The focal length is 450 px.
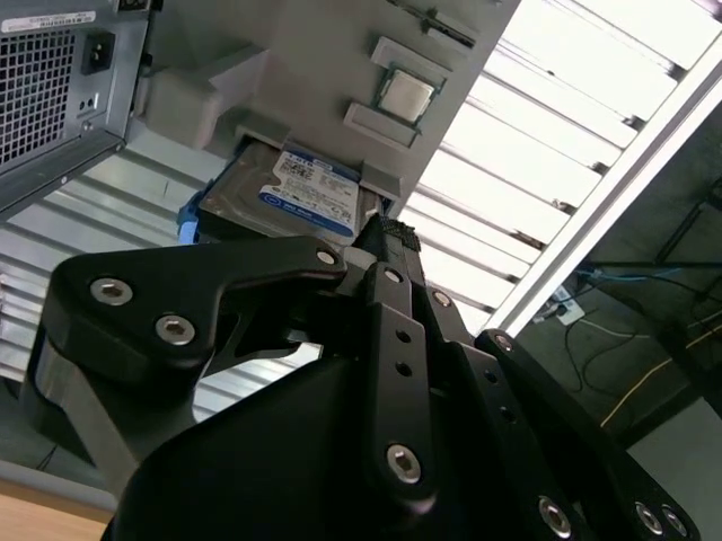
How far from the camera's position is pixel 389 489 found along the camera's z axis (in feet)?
0.191

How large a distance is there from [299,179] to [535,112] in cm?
18.9

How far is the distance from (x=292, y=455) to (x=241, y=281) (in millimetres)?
38

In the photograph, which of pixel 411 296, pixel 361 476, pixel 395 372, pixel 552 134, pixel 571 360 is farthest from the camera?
pixel 571 360

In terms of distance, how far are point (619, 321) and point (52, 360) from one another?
162.9 cm

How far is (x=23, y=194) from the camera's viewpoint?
10.00 inches

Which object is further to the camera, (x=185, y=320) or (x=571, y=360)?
(x=571, y=360)

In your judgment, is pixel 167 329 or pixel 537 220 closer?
pixel 167 329

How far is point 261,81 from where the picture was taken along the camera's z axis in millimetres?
327

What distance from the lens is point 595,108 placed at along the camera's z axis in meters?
0.335

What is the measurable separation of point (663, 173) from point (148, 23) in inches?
51.18

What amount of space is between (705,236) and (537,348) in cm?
58.7

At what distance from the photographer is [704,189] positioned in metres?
1.190

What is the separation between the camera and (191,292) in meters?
0.081

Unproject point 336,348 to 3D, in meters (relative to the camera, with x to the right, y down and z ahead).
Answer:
(-0.005, 0.020, 0.110)

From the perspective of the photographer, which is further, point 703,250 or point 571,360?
point 571,360

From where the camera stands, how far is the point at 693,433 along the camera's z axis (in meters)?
1.554

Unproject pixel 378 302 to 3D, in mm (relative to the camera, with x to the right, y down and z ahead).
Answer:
(5, 8, 105)

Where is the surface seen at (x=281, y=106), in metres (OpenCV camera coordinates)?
(-0.058, -0.122, 0.335)

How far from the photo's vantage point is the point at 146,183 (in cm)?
38.2

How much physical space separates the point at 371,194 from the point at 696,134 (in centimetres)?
120.1

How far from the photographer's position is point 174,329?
2.83 inches

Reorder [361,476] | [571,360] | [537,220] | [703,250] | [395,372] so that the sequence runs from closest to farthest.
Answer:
[361,476]
[395,372]
[537,220]
[703,250]
[571,360]
